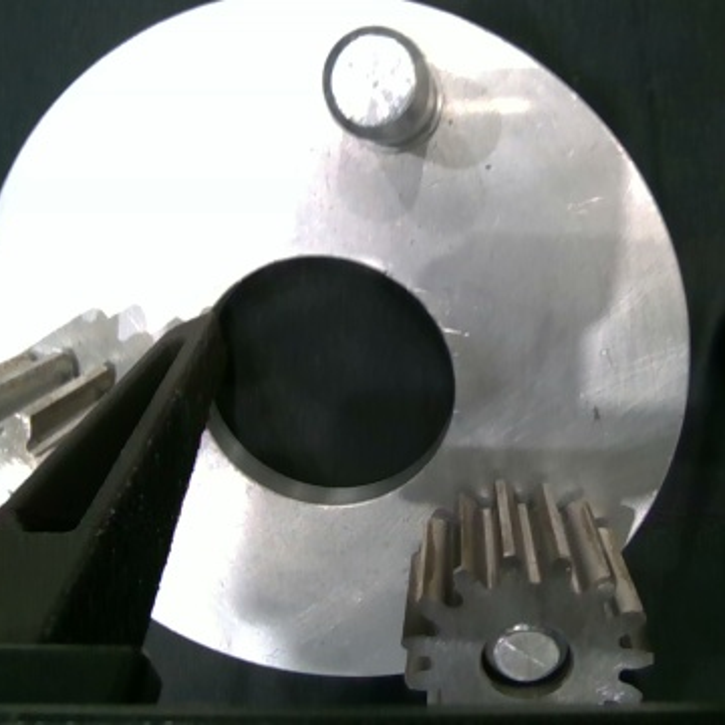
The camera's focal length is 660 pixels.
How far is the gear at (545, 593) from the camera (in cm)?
10.8
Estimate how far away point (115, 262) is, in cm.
11.8
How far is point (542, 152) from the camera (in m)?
0.112
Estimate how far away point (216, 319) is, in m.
0.121
